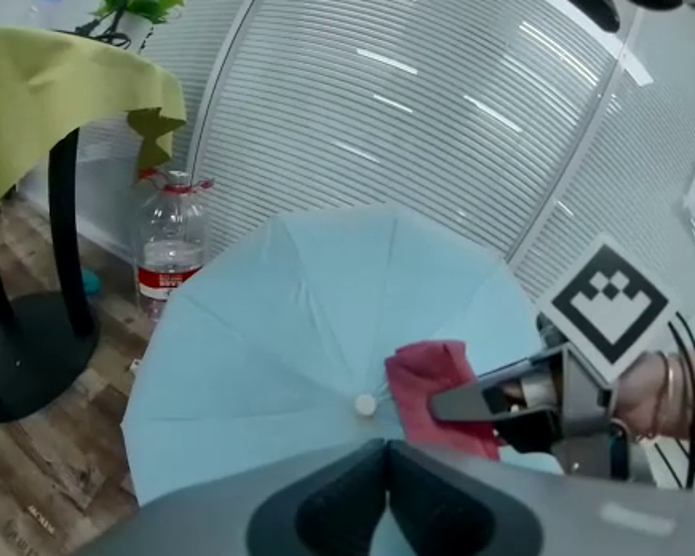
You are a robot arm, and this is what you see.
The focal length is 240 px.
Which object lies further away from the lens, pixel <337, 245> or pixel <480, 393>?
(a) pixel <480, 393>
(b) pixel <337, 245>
(b) pixel <337, 245>
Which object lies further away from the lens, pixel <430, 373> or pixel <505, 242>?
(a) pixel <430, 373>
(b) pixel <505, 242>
(b) pixel <505, 242>
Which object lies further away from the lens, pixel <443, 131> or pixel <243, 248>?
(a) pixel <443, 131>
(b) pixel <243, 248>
(a) pixel <443, 131>
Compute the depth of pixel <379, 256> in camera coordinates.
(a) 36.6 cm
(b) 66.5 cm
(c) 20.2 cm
(a) 36.6 cm
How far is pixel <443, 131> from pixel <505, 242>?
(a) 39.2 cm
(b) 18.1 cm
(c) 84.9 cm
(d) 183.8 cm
(a) 39.2 cm
